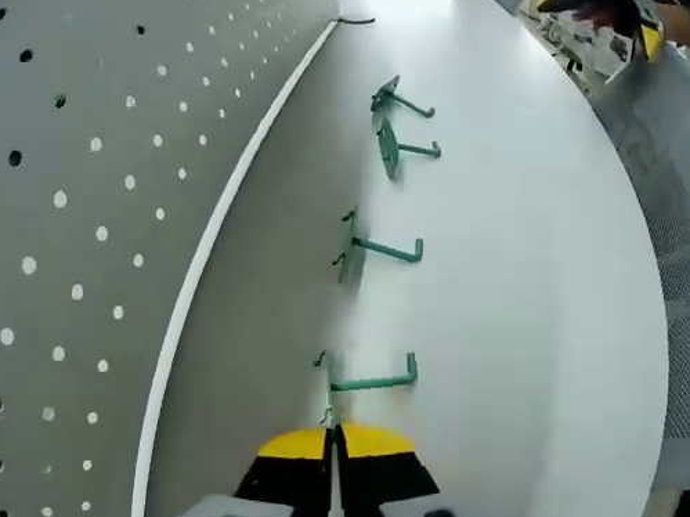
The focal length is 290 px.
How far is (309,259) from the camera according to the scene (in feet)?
0.53

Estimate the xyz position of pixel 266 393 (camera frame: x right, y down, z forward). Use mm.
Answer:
(-38, 65, 129)

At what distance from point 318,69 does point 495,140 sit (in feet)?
0.62

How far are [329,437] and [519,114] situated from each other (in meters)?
0.29

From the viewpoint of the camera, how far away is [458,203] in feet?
0.56

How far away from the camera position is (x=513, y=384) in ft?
0.40

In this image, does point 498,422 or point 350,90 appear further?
point 350,90

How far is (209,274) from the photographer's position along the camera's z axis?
0.16 metres

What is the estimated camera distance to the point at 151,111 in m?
0.10

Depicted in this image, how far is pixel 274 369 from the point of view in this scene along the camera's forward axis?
134 millimetres

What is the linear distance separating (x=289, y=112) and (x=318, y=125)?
35 mm

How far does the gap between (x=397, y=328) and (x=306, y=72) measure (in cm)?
26.8

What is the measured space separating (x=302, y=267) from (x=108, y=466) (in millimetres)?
153

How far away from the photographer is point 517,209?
16.7 centimetres

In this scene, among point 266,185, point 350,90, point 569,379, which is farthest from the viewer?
point 350,90

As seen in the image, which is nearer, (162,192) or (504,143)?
(162,192)

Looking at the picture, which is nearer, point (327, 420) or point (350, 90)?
point (327, 420)

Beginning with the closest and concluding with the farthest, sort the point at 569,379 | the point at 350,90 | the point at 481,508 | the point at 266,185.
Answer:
the point at 481,508, the point at 569,379, the point at 266,185, the point at 350,90

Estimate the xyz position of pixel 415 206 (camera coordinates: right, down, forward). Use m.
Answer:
(0.042, -0.032, 0.171)

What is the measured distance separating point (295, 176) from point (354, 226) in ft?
0.19

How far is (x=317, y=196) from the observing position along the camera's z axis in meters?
0.18

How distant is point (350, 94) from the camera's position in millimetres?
232

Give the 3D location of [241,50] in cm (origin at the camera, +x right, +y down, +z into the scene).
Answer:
(-6.8, -14.6, 15.5)
